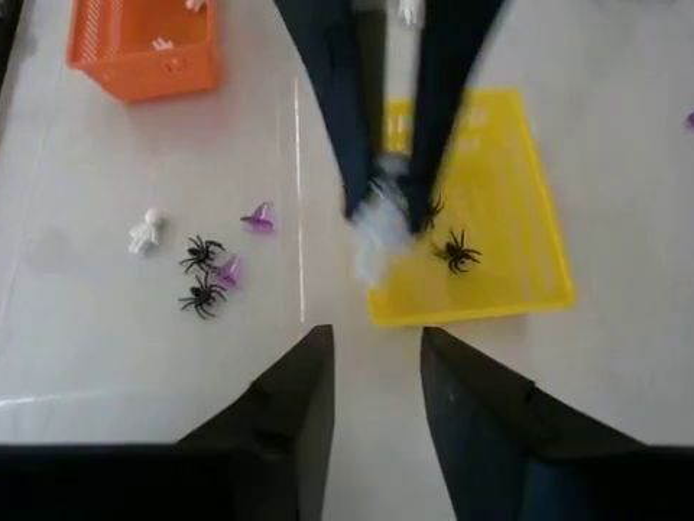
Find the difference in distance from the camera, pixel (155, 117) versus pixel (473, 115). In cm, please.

6.5 cm.

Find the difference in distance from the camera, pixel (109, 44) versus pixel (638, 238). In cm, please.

7.5 cm.

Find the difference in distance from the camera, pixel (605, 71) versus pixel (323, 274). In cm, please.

5.5 cm.

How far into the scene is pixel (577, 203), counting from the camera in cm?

33.9 cm.

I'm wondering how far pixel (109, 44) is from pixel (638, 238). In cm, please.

45.0 cm.

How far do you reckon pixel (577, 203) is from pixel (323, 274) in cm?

18.9 cm.

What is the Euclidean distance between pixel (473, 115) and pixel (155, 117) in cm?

25.8 cm.

